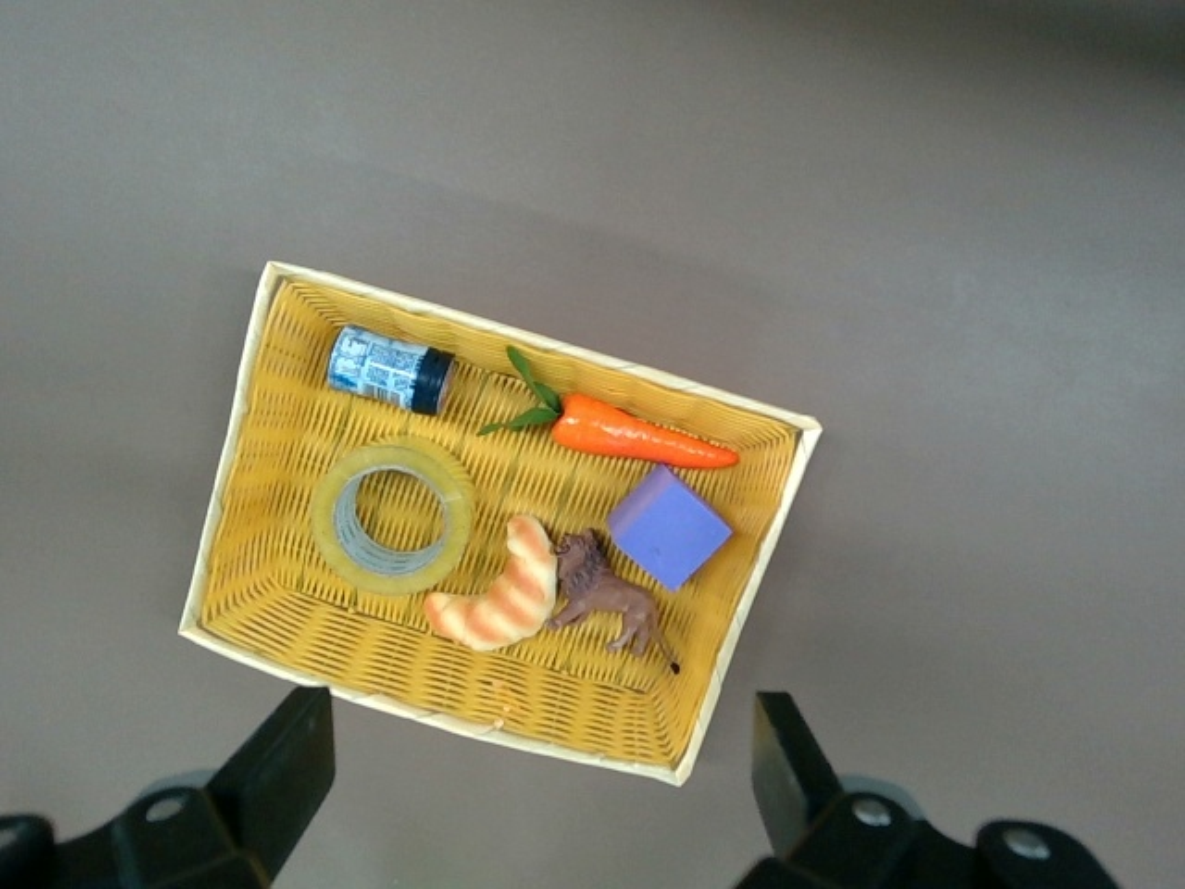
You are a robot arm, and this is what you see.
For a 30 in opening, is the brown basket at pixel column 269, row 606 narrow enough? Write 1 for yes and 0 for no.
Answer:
1
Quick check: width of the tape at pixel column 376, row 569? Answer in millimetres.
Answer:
About 111 mm
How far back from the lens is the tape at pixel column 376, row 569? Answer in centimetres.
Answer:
About 52.1 cm
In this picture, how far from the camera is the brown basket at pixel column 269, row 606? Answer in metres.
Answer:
About 0.550 m
